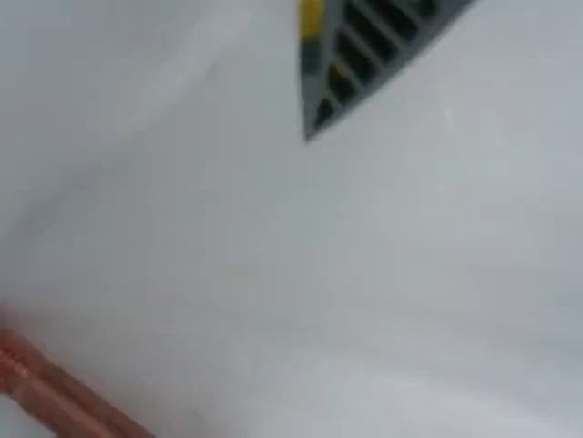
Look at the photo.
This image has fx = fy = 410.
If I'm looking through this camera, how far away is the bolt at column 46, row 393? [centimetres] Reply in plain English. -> The z-distance from the camera to the bolt at column 46, row 393 is 15.6 centimetres.
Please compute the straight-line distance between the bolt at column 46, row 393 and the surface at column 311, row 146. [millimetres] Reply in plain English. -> The distance from the bolt at column 46, row 393 to the surface at column 311, row 146 is 140 millimetres.
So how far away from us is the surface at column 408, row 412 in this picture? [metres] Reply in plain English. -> Looking through the camera, the surface at column 408, row 412 is about 0.170 metres away.
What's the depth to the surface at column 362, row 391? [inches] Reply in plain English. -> In this image, the depth of the surface at column 362, row 391 is roughly 6.7 inches.
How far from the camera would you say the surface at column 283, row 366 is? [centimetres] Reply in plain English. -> The depth of the surface at column 283, row 366 is 16.8 centimetres.
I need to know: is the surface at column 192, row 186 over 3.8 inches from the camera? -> Yep.
